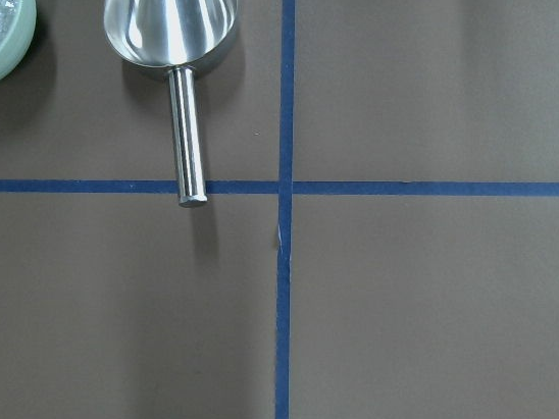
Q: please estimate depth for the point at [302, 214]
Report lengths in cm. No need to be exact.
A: Roughly 35 cm from the viewpoint.
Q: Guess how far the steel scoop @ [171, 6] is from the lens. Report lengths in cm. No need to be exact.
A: 34 cm or so.
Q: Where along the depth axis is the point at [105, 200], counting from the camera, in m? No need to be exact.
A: It's roughly 0.36 m from the lens.
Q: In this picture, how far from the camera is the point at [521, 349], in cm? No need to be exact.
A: Roughly 34 cm from the viewpoint.
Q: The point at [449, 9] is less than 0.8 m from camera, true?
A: yes
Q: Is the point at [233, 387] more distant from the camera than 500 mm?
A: no
